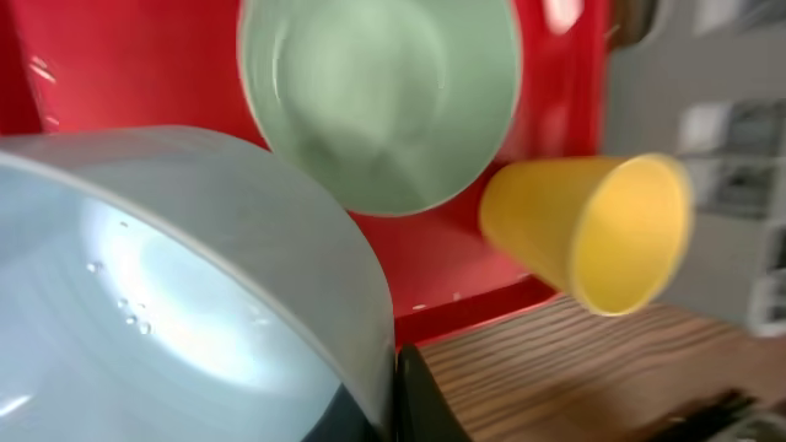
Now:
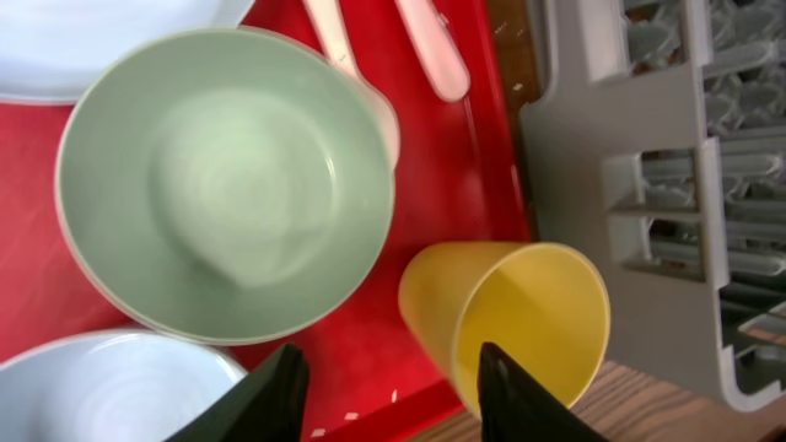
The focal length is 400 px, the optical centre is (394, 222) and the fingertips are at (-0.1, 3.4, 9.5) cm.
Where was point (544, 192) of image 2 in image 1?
[616, 138]
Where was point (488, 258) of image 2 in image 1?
[599, 169]
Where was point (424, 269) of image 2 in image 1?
[516, 182]
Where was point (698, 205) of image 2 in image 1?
[775, 150]
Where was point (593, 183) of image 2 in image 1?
[673, 131]
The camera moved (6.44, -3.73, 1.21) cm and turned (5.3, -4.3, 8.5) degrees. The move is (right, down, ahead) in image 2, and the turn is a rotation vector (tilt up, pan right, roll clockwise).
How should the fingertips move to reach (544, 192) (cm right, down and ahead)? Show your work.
In image 1: (616, 138)
Lens distortion: small
Without the rotation = (616, 138) rotated by (-5.3, 4.3, -8.5) degrees = (639, 138)
Shift in x = 639 - 544 = 95 px
Pixels from centre = 639 - 394 = 245 px
Depth = (focal length * move right - pixels from centre * move ahead) / shift = (400 * 6.44 - 245 * 1.21) / 95 = (2576 - 296.45) / 95 = 2279.55 / 95 = 24.0 cm
Right of the camera = (x - centre x) * depth / focal length = (544 - 394) * 24.0 / 400 = 9.0 cm
Down from the camera = (y - centre y) * depth / focal length = (192 - 222) * 24.0 / 400 = -1.8 cm
From the fingertips = (right, down, depth) - fingertips = (9.0, -1.8, 24.0) - (-0.1, 3.4, 9.5) = (9.1, -5.2, 14.5) cm
If I closed now, would that point be between the fingertips? no
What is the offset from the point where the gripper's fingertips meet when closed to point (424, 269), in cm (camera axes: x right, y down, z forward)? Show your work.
In image 1: (516, 182)
Lens distortion: small
Without the rotation = (516, 182) rotated by (-5.3, 4.3, -8.5) degrees = (544, 198)
Shift in x = 544 - 424 = 120 px
Pixels from centre = 544 - 394 = 150 px
Depth = (focal length * move right - pixels from centre * move ahead) / shift = (400 * 6.44 - 150 * 1.21) / 120 = (2576 - 181.5) / 120 = 2394.5 / 120 = 20.0 cm
Right of the camera = (x - centre x) * depth / focal length = (424 - 394) * 20.0 / 400 = 1.5 cm
Down from the camera = (y - centre y) * depth / focal length = (269 - 222) * 20.0 / 400 = 2.4 cm
From the fingertips = (right, down, depth) - fingertips = (1.5, 2.4, 20.0) - (-0.1, 3.4, 9.5) = (1.6, -1.0, 10.5) cm
If I closed now, would that point be between the fingertips? no
